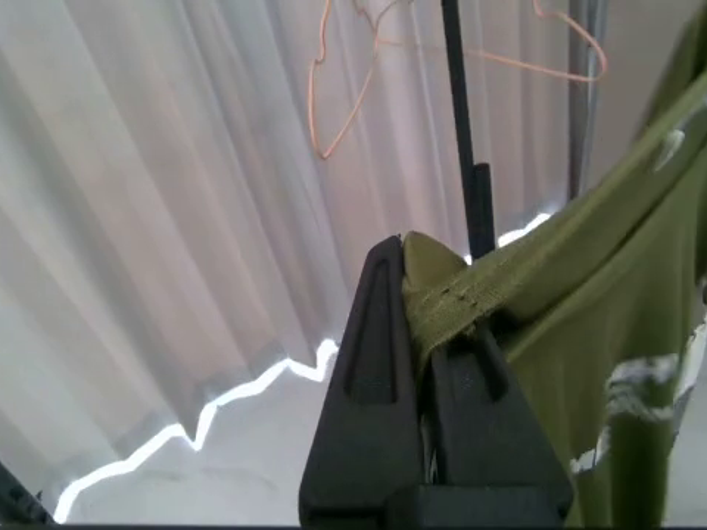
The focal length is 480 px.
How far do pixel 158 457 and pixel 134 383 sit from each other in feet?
0.786

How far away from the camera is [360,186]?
140.6cm

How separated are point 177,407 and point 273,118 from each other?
31.94 inches

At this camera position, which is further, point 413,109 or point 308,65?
point 413,109

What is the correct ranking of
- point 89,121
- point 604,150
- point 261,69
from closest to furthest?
point 89,121
point 261,69
point 604,150

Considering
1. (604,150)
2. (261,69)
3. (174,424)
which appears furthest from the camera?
(604,150)

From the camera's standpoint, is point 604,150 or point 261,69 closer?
point 261,69

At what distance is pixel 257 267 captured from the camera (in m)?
1.325

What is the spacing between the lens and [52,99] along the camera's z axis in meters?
0.961

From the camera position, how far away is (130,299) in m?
1.182

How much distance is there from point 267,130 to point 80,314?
2.038 ft

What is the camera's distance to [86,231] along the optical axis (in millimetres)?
1075

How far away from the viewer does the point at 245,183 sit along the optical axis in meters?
1.218

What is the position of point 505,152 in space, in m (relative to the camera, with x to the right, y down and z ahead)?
(0.524, -0.385, 1.639)

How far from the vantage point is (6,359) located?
3.581ft

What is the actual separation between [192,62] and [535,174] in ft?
4.107

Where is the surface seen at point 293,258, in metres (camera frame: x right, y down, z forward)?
(-0.166, -0.018, 1.367)

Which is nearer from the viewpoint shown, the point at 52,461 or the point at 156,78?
the point at 156,78

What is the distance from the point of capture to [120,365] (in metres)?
1.223

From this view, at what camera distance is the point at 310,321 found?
1.468 metres

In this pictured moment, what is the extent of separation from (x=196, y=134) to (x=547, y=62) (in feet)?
3.776

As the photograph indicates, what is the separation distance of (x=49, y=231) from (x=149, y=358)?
1.305 feet

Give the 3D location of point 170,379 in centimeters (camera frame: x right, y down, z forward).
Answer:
(-49.2, 30.8, 130.4)
